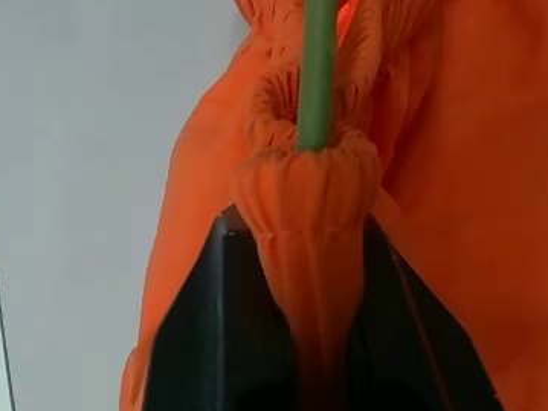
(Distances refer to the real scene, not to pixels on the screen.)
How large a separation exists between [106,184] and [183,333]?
214mm

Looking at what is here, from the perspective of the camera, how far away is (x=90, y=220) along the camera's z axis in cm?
26.5

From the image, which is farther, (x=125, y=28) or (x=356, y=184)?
(x=125, y=28)

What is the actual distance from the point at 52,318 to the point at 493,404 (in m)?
0.233

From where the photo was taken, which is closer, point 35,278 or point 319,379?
point 319,379

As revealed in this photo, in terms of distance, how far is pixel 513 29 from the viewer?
190 millimetres

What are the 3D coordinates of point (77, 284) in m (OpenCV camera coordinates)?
(-0.086, 0.035, 0.260)

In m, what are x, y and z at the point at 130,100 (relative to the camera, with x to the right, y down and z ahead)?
(-0.065, -0.048, 0.270)

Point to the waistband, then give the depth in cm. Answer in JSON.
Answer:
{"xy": [310, 191], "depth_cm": 6.4}

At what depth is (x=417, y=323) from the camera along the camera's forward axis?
6.7 cm

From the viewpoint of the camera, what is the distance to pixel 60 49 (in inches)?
11.63

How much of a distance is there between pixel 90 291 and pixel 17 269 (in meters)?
0.046

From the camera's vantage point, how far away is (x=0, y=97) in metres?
0.306

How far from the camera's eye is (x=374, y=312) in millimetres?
66

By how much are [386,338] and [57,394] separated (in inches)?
8.84

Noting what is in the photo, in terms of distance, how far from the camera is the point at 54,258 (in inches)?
10.58

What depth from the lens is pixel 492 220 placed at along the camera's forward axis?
18.0 cm

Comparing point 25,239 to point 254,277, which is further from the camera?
point 25,239
